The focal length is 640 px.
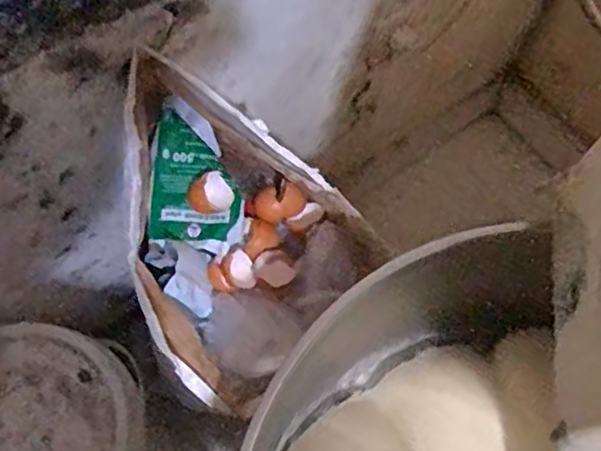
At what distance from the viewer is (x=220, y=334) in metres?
0.63

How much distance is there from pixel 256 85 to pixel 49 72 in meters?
0.31

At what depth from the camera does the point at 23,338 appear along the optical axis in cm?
85.0

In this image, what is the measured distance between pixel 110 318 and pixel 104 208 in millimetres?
312

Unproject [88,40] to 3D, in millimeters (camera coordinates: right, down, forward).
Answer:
(-201, -174, 609)

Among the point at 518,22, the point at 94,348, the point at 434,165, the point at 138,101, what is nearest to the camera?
the point at 138,101

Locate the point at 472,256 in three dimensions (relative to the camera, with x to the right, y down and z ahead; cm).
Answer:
(18.0, 3.4, 67.7)

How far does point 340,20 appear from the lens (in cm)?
85.4

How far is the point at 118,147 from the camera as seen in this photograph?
2.483 feet

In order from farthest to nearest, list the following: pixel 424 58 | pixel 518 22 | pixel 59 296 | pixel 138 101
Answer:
pixel 518 22, pixel 424 58, pixel 59 296, pixel 138 101

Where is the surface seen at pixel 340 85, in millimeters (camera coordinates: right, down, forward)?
(59, -209, 980)

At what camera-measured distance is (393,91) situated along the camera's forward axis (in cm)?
110.5

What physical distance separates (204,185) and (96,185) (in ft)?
0.70

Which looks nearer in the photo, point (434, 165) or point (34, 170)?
point (34, 170)

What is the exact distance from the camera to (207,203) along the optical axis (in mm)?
637

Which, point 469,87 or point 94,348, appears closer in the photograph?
point 94,348

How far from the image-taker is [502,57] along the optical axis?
4.160 ft

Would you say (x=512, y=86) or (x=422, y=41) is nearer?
(x=422, y=41)

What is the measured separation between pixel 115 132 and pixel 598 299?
57.9 centimetres

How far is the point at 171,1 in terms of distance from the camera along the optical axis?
0.63 metres

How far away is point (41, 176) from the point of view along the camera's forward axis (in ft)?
2.32

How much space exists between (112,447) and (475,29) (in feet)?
2.93

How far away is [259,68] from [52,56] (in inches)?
11.61
